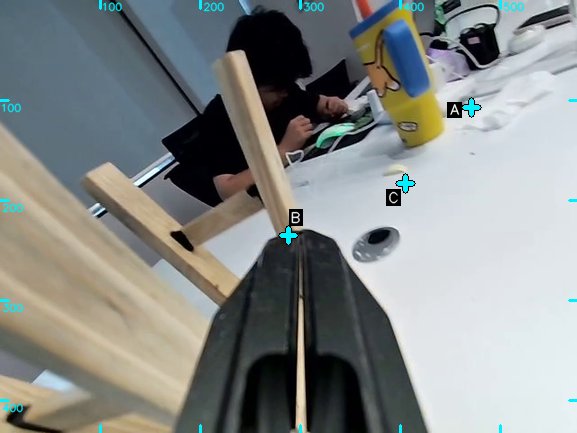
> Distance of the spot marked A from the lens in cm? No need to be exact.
46 centimetres
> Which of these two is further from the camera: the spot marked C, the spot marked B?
The spot marked C
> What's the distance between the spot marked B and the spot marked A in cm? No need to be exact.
52 centimetres
